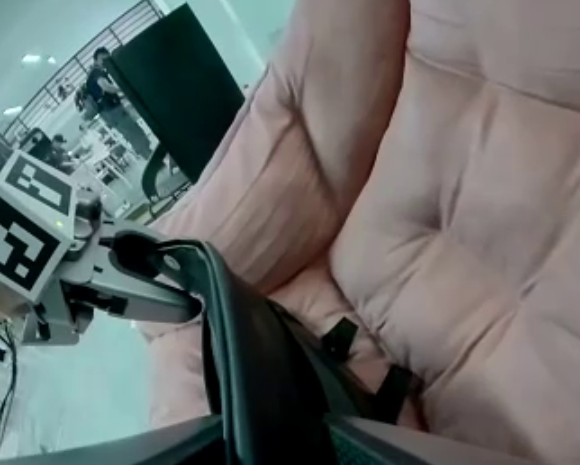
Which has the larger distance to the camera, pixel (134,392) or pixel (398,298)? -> Pixel (134,392)
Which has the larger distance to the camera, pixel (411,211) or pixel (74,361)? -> Pixel (74,361)
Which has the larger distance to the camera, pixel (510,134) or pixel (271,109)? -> Pixel (271,109)
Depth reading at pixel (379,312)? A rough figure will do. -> 31 cm
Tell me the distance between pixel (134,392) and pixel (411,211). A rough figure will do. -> 140 cm
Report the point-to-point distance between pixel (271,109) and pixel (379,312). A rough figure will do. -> 29 cm
